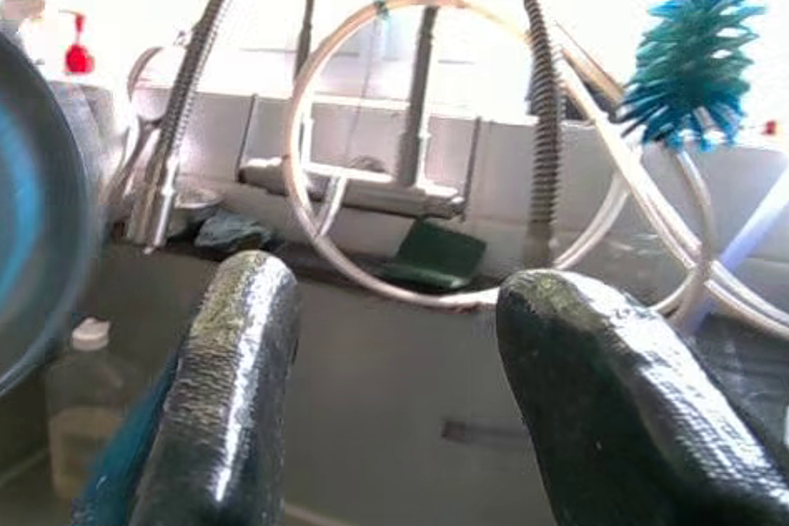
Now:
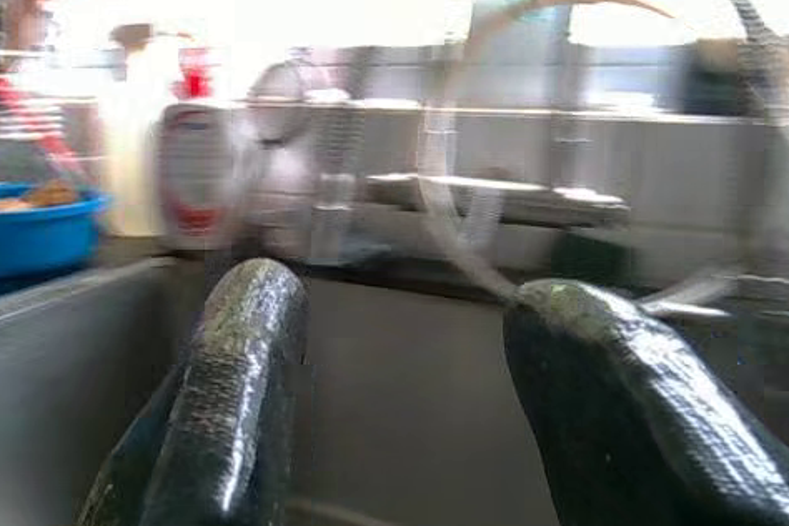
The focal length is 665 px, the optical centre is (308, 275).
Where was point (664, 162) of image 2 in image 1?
[505, 160]
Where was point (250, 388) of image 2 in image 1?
on the gripper
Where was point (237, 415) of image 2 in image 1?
on the gripper
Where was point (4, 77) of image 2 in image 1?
out of view
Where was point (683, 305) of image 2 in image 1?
hidden
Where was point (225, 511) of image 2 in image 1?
on the gripper
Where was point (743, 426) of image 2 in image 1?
on the gripper
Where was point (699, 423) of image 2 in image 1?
on the gripper
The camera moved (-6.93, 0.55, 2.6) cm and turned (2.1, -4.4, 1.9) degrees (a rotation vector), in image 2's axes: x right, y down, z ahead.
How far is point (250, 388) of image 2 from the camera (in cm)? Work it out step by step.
Same point in image 1: it moves with the camera, so can't triangulate
Depth by eye ≈ 6.6 cm
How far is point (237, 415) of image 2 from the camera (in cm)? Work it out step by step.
Same point in image 1: it moves with the camera, so can't triangulate
Depth by eye ≈ 6.2 cm
